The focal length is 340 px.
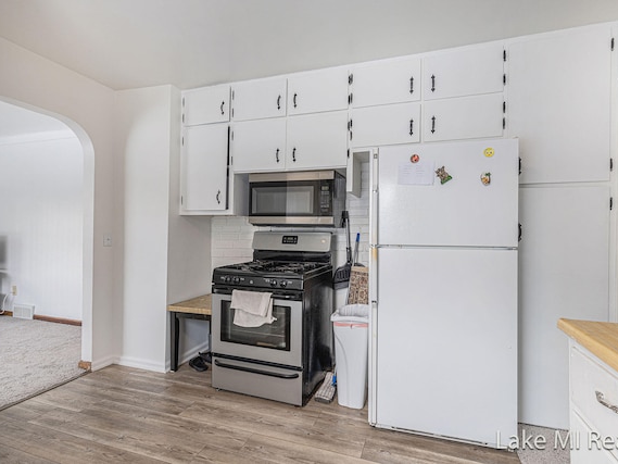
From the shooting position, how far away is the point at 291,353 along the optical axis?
7.82 feet

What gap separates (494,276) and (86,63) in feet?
10.7

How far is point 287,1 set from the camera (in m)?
1.88

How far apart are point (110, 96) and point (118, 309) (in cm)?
194

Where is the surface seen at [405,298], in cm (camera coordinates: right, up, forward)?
(58, -40, 200)

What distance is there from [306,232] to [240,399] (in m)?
1.44

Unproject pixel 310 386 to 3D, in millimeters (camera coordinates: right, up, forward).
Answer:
(12, -1130, 2466)

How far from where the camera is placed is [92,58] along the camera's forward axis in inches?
101

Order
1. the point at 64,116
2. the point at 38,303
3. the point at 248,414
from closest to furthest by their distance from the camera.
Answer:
1. the point at 248,414
2. the point at 64,116
3. the point at 38,303

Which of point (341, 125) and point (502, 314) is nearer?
point (502, 314)

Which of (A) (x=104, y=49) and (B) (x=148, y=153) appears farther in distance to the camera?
(B) (x=148, y=153)

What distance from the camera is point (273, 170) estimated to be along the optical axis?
2.81 meters

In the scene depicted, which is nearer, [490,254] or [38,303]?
[490,254]

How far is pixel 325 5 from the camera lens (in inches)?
75.1

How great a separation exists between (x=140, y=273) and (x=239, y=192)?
1146 mm

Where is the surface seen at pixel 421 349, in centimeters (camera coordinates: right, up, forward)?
(67, -69, 196)

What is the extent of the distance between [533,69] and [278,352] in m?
2.55

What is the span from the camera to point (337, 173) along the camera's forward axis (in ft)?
9.05

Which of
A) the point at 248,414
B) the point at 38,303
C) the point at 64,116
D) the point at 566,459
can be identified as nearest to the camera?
the point at 566,459

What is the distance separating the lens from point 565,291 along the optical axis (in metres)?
2.04

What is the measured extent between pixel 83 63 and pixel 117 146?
0.71 metres

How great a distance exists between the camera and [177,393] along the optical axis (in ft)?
8.50

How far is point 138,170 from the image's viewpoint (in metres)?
3.09
